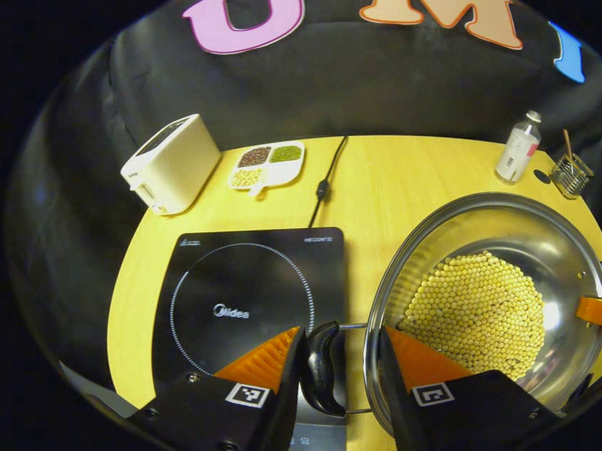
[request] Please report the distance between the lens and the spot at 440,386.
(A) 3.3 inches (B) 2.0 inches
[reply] (B)
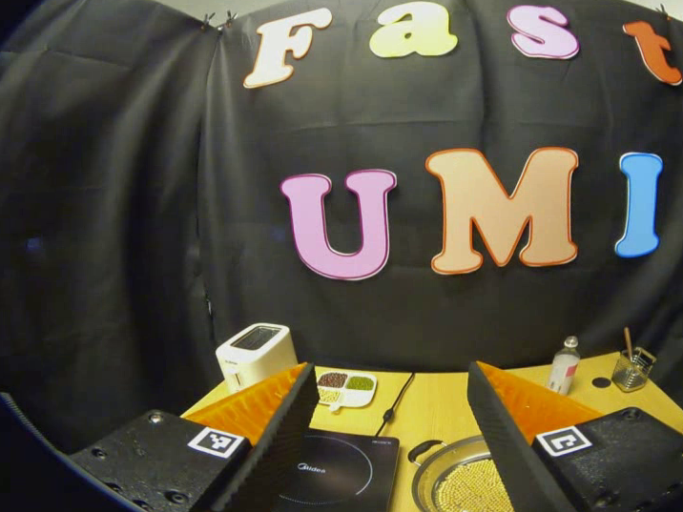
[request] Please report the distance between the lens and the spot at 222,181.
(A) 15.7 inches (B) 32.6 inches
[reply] (B)
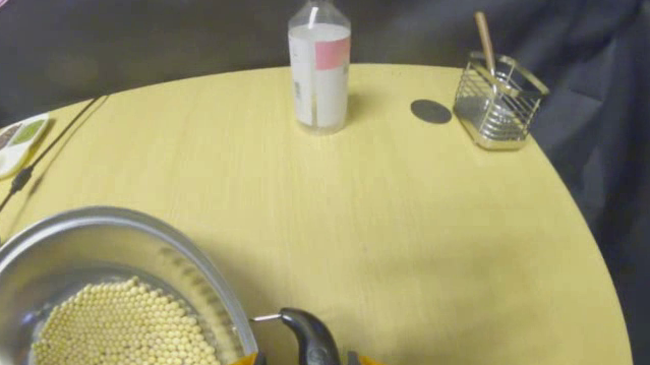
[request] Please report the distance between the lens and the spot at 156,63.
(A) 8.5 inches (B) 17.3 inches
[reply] (B)
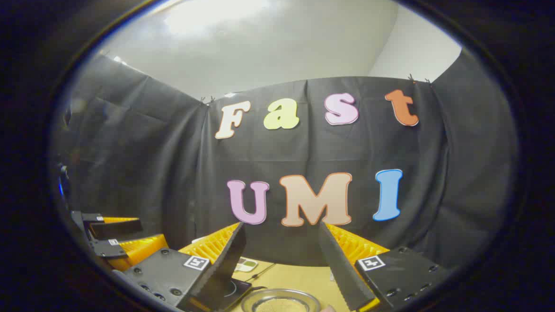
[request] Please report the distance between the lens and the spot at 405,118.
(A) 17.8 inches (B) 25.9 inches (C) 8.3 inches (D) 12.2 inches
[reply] (B)
